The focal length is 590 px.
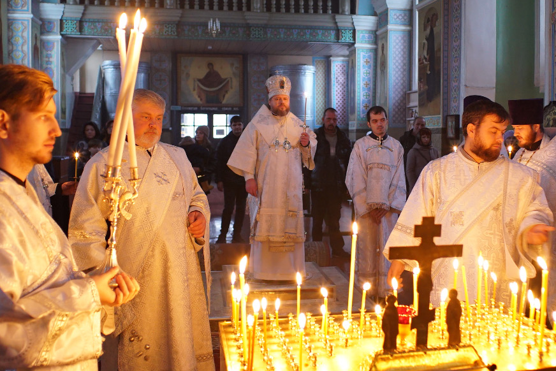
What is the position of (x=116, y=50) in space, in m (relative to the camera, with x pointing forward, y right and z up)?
(17.56, -4.69, 3.95)

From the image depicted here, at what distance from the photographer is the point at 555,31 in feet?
21.1

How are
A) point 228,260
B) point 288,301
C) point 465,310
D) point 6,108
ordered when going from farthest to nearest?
point 228,260 > point 288,301 > point 465,310 > point 6,108

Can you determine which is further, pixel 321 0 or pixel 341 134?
pixel 321 0

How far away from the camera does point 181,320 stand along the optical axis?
2.97 m

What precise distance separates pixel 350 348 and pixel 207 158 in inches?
360

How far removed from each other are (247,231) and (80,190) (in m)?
6.54

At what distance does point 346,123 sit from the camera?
1643 cm

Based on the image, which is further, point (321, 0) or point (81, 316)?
point (321, 0)

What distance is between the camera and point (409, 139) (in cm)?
924

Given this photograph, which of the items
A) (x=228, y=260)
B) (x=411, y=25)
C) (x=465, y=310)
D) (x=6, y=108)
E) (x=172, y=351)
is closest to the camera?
(x=6, y=108)

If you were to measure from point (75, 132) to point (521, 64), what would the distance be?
11816mm

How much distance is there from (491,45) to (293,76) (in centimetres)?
930

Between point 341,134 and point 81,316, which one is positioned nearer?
point 81,316

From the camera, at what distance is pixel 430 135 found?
25.3ft

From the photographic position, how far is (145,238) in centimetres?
295

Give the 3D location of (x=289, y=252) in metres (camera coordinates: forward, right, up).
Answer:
(6.08, 0.13, -0.68)

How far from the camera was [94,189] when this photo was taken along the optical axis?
112 inches

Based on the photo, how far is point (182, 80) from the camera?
57.2 feet

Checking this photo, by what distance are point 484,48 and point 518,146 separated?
480cm

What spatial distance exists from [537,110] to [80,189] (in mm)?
3038

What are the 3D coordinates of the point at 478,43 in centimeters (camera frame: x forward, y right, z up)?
(891, 312, 221)

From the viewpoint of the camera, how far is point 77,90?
61.1ft
